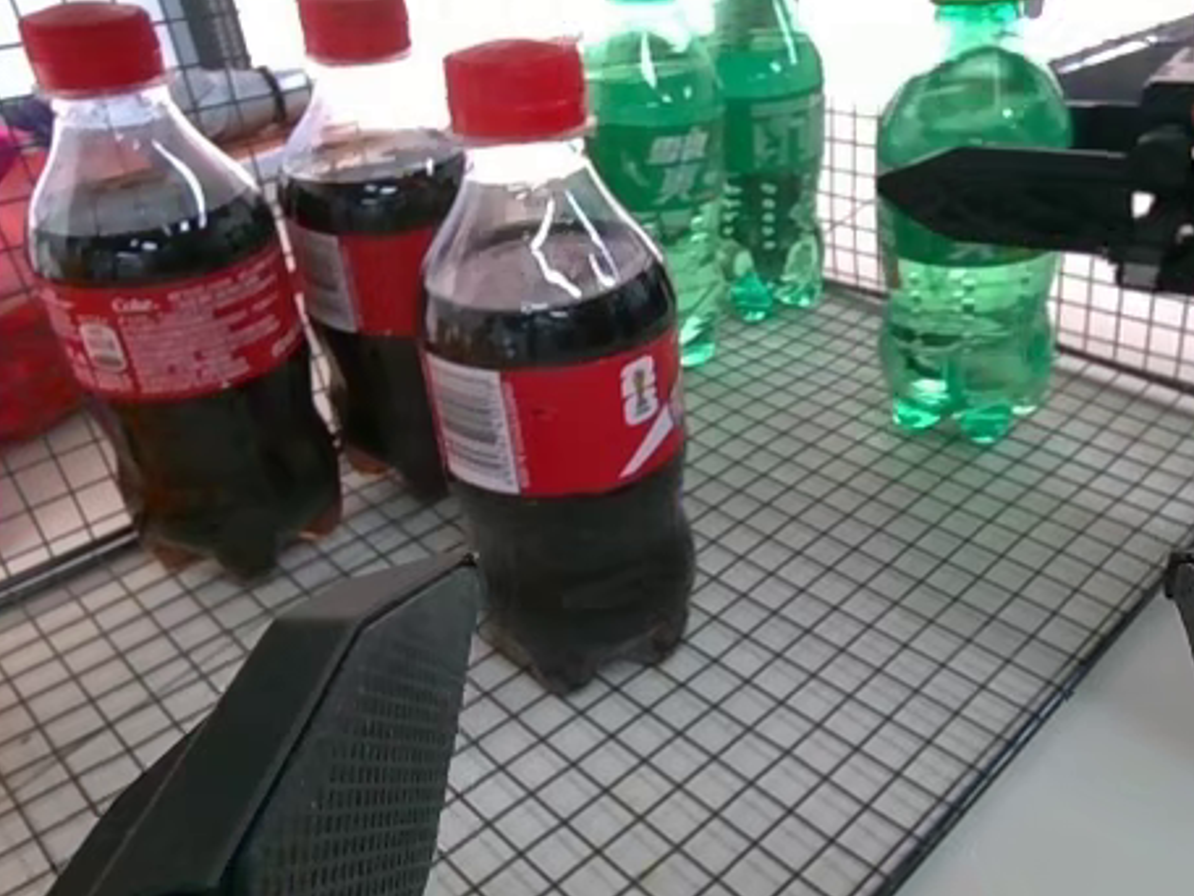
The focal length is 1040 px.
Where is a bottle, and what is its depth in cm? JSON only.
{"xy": [150, 234], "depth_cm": 25.4}
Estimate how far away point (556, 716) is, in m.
0.271
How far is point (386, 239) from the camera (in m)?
0.295
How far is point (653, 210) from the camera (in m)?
0.379
